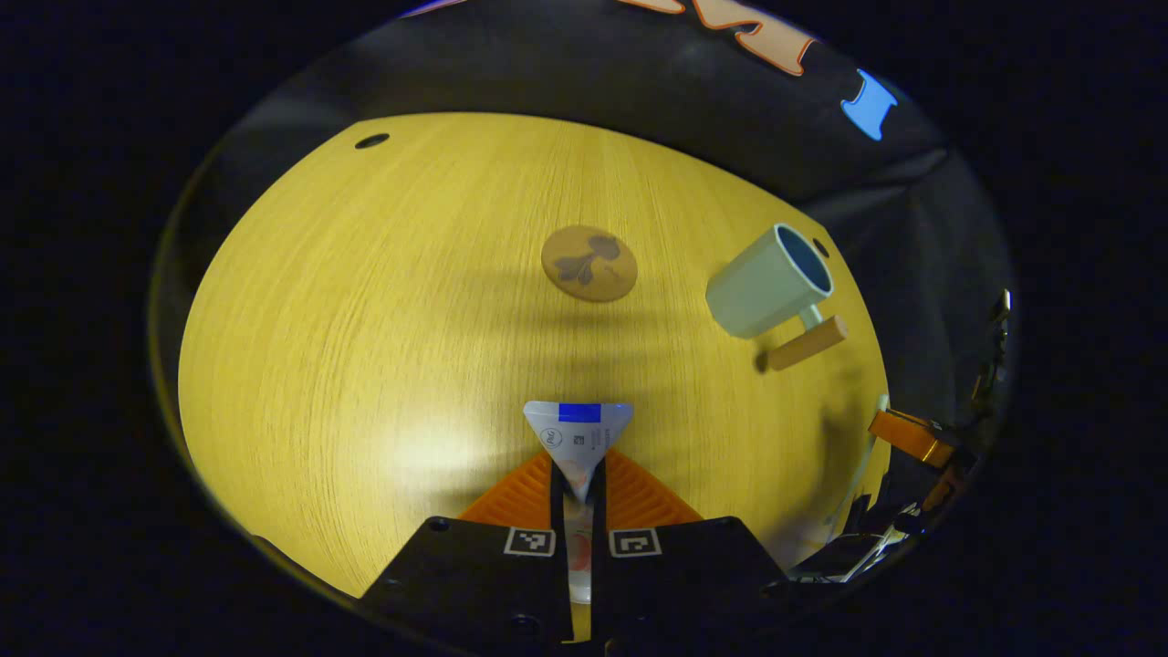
Give me the range from the camera to the wooden handle @ <829, 334>.
1) 15.2 centimeters 2) 9.2 centimeters
Answer: 1)
Which is closest to the camera between the white toothpaste tube @ <578, 427> and the brown coaster?
1) the brown coaster 2) the white toothpaste tube
Answer: 2)
Find the true width of the brown coaster.
1) 4.0 centimeters 2) 16.7 centimeters 3) 8.2 centimeters
Answer: 3)
